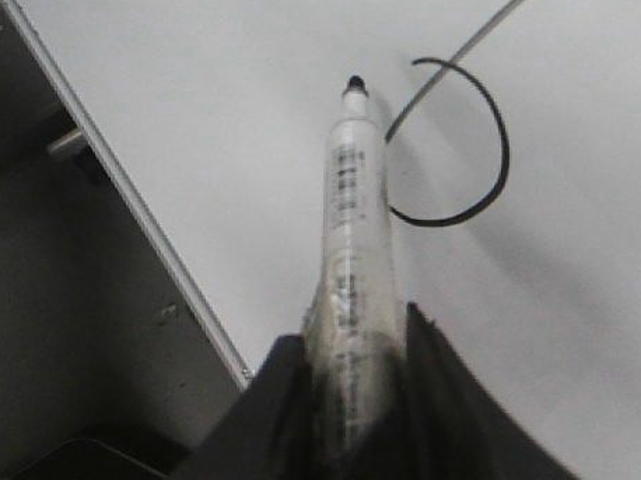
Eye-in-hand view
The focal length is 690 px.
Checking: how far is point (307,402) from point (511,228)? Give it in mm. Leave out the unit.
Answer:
114
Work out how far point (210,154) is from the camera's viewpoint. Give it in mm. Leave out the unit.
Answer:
305
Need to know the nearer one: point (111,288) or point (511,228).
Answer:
point (511,228)
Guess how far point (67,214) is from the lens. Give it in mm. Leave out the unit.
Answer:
1141
